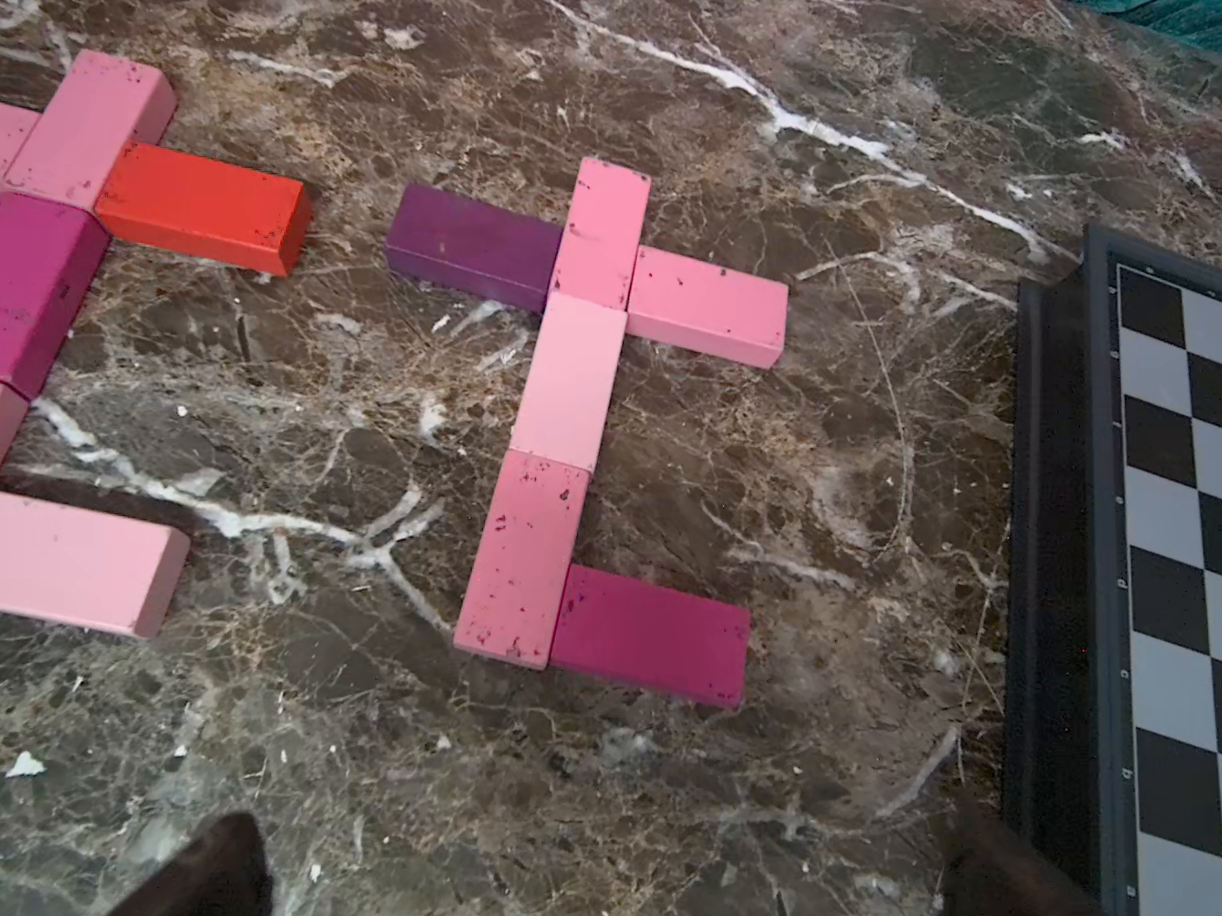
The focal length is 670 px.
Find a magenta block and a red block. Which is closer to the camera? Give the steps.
Magenta block: pixel (11, 300), depth ≈ 20.9 cm
Red block: pixel (224, 212), depth ≈ 23.1 cm
Compare the depths: 20.9 < 23.1
Answer: magenta block
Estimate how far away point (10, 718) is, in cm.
18.6
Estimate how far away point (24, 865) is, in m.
0.18
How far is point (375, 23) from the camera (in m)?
0.29
